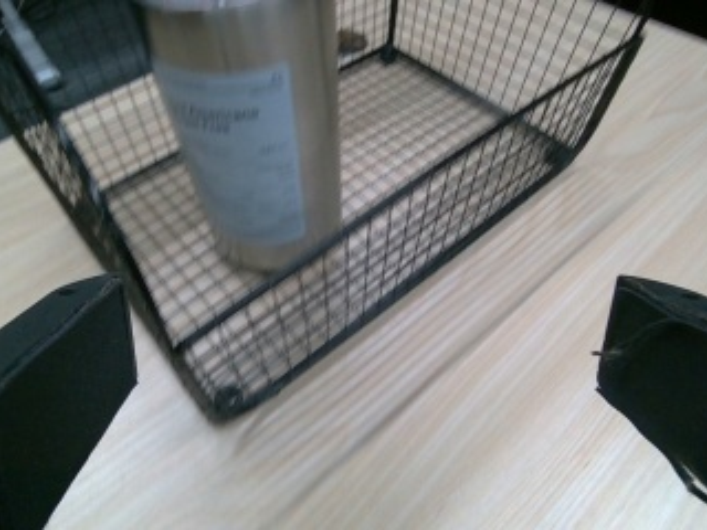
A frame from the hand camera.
the depth at the pale label seen at (252, 133)? A rough figure will do.
9 in.
The spot at pixel (507, 497) — depth? A rough figure will do.
9 in.
Depth of the spot at pixel (23, 188) from the viewer? A rough figure will do.
14 in.
